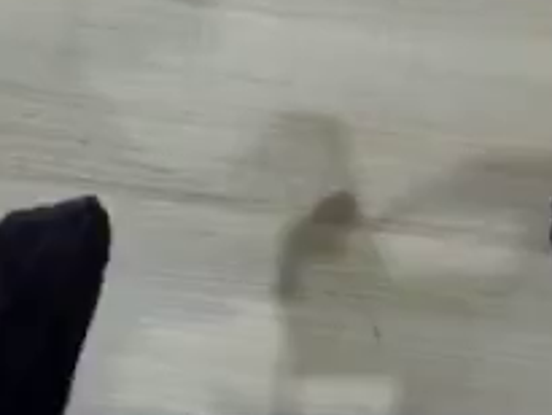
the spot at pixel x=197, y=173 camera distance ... 0.446 metres.
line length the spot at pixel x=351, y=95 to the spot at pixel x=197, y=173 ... 0.077 metres.
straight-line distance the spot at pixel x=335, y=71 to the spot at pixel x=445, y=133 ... 0.057 metres.
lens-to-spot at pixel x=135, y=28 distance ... 0.450 metres.
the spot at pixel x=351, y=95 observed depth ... 0.438 metres.
